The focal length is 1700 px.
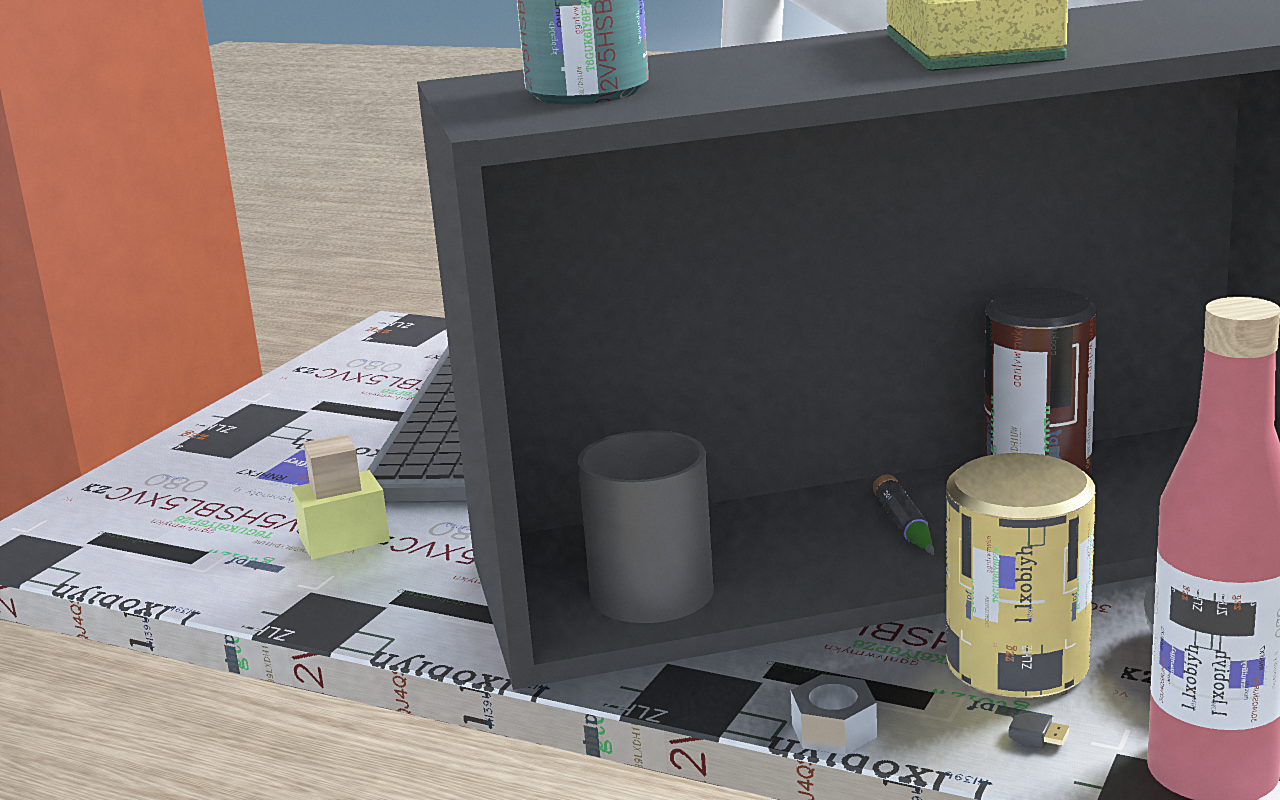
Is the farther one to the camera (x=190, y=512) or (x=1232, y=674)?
(x=190, y=512)

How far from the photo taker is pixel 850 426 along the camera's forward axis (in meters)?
1.095

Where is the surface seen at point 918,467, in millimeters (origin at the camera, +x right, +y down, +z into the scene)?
(183, 44, 1117)

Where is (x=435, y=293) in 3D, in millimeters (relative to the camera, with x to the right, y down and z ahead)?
(-432, -225, 3596)

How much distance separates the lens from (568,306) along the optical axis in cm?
102.4

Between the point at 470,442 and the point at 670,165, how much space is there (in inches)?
8.03

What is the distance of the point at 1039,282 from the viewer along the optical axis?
3.573 feet

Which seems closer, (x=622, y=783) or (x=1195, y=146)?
(x=1195, y=146)

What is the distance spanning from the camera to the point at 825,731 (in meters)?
0.842

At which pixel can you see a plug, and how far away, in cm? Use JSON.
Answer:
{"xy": [1037, 731], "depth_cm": 83.4}

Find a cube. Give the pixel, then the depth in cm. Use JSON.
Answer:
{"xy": [332, 466], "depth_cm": 107.7}

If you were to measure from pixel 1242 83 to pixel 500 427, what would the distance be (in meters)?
0.536

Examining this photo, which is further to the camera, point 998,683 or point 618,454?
point 618,454

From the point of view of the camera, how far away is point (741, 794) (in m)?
1.860

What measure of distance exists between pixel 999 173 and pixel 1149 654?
31.7cm

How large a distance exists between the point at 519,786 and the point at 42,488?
3.125 ft

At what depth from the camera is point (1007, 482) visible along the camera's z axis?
86.4 cm

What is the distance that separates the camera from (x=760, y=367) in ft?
3.499

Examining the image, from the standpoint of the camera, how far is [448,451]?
1189mm
